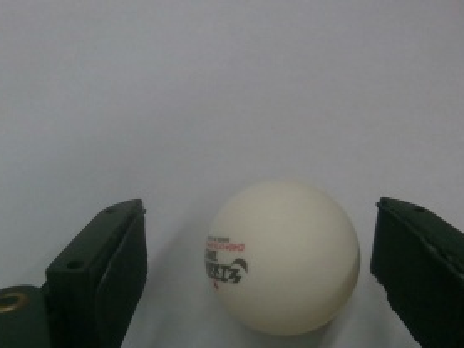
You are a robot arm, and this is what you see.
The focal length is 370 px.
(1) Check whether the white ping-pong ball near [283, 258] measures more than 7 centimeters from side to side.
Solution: no
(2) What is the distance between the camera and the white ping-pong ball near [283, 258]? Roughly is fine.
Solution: 3 inches or so.
